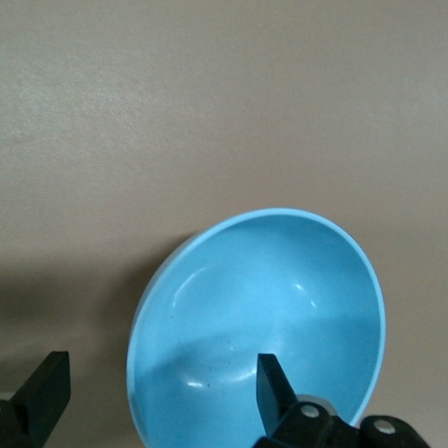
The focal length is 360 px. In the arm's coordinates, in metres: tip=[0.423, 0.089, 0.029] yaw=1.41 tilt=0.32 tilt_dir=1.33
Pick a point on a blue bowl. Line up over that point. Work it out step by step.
Blue bowl: pixel (273, 280)
Where the gripper would land: (154, 347)
Gap right in the picture ≈ 0.073 m
Gap up in the picture ≈ 0.026 m
Picture right, in the arm's axes = (cos(yaw), sin(yaw)) = (cos(1.41), sin(1.41)) = (0.160, 0.987)
Picture up, in the arm's axes = (-sin(yaw), cos(yaw)) = (-0.987, 0.160)
Move = gap right × picture right + gap up × picture up = 0.073 × (0.160, 0.987) + 0.026 × (-0.987, 0.160) = (-0.014, 0.076) m
New position = tip + move = (0.423, 0.089) + (-0.014, 0.076) = (0.409, 0.165) m
Distance to move = √((-0.014)² + 0.076²) = 0.077 m
Lined up already (within 0.02 m)? 0.077 ≥ 0.02, so no
